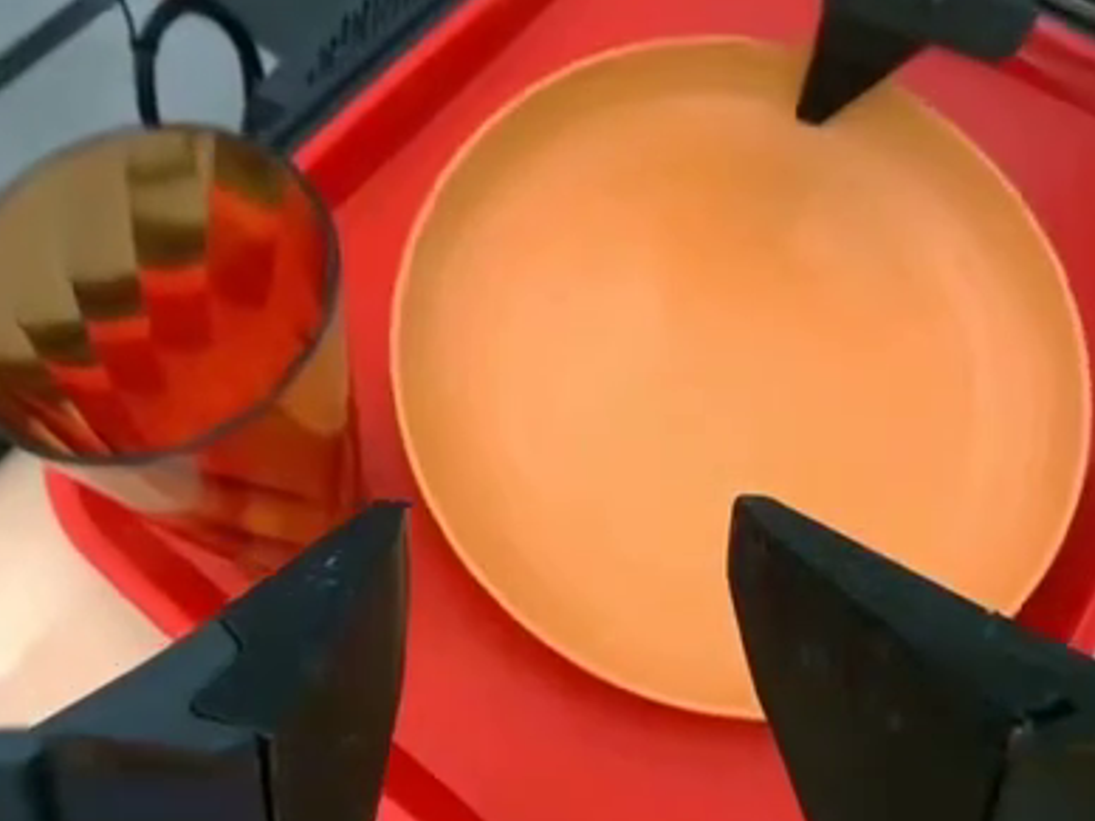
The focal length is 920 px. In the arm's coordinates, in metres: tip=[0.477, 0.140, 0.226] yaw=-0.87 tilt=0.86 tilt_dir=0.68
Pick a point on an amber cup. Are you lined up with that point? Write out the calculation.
Amber cup: at (119, 238)
Spot straight below the gripper: (508, 773)
Gap right in the picture ≈ -0.108 m
Gap up in the picture ≈ 0.120 m
Picture right, in the arm's axes = (cos(yaw), sin(yaw)) = (cos(-0.87), sin(-0.87)) = (0.645, -0.764)
Picture up, in the arm's axes = (-sin(yaw), cos(yaw)) = (0.764, 0.645)
Move = gap right × picture right + gap up × picture up = -0.108 × (0.645, -0.764) + 0.120 × (0.764, 0.645) = (0.022, 0.160) m
Target = tip + move = (0.477, 0.140) + (0.022, 0.160) = (0.499, 0.300) m
Distance to move = √(0.022² + 0.160²) = 0.162 m
Lined up (within 0.02 m)? 0.162 ≥ 0.02, so no
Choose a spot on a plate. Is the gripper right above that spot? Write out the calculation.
Plate: at (735, 300)
Spot straight below the gripper: (508, 773)
Gap right in the picture ≈ 0.094 m
Gap up in the picture ≈ 0.176 m
Picture right, in the arm's axes = (cos(yaw), sin(yaw)) = (cos(-0.87), sin(-0.87)) = (0.645, -0.764)
Picture up, in the arm's axes = (-sin(yaw), cos(yaw)) = (0.764, 0.645)
Move = gap right × picture right + gap up × picture up = 0.094 × (0.645, -0.764) + 0.176 × (0.764, 0.645) = (0.195, 0.042) m
Target = tip + move = (0.477, 0.140) + (0.195, 0.042) = (0.672, 0.182) m
Distance to move = √(0.195² + 0.042²) = 0.199 m
Lined up (within 0.02 m)? 0.199 ≥ 0.02, so no
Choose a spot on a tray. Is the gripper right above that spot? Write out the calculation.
Tray: at (633, 794)
Spot straight below the gripper: (508, 773)
Gap right in the picture ≈ 0.042 m
Gap up in the picture ≈ -0.006 m
Picture right, in the arm's axes = (cos(yaw), sin(yaw)) = (cos(-0.87), sin(-0.87)) = (0.645, -0.764)
Picture up, in the arm's axes = (-sin(yaw), cos(yaw)) = (0.764, 0.645)
Move = gap right × picture right + gap up × picture up = 0.042 × (0.645, -0.764) + (-0.006) × (0.764, 0.645) = (0.023, -0.036) m
Target = tip + move = (0.477, 0.140) + (0.023, -0.036) = (0.500, 0.104) m
Distance to move = √(0.023² + (-0.036)²) = 0.043 m
Lined up (within 0.02 m)? 0.043 ≥ 0.02, so no
